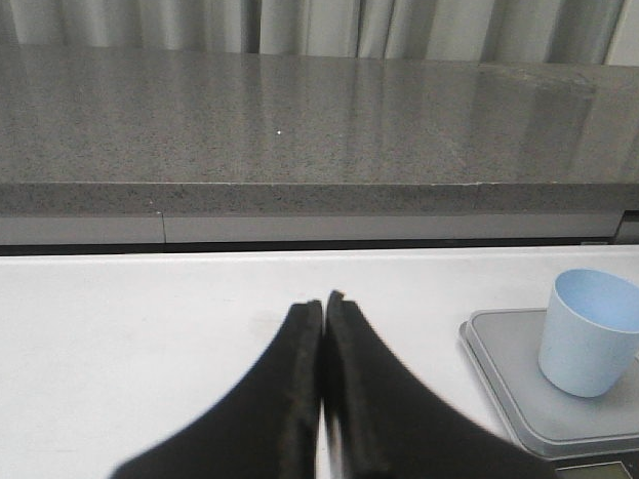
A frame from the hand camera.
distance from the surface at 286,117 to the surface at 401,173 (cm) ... 23.5
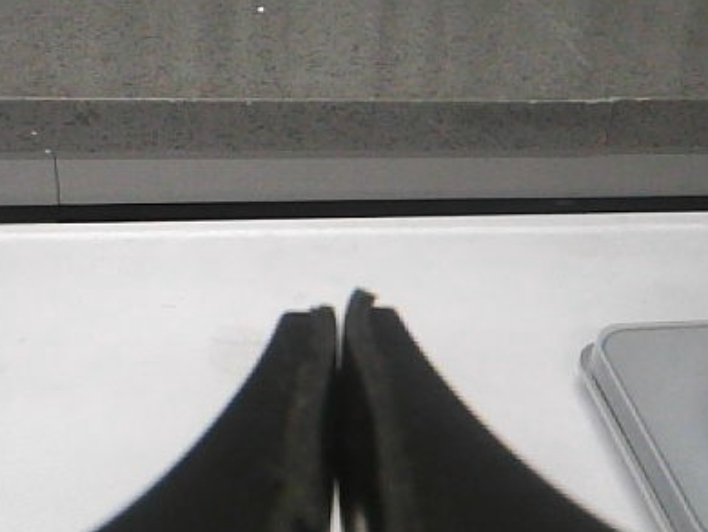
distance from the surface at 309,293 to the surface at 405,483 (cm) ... 48.5
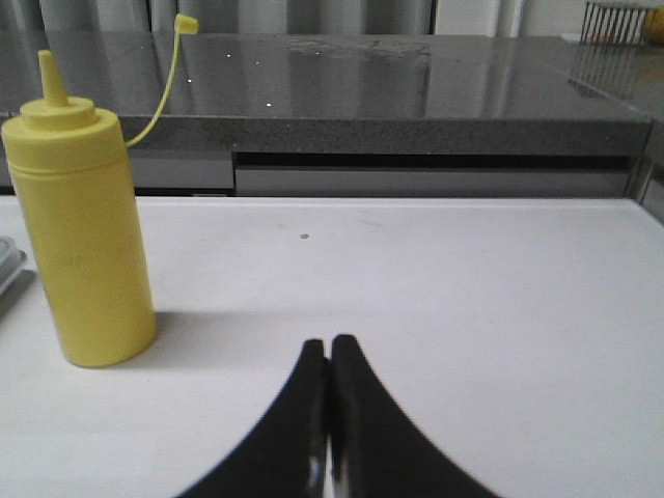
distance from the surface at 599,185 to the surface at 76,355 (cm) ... 56.4
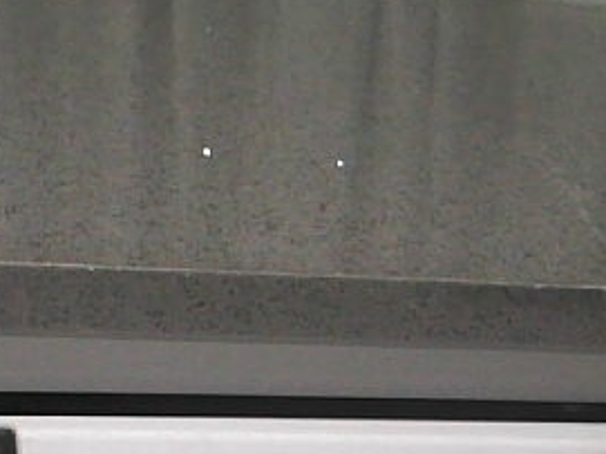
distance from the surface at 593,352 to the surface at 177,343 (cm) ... 23.7
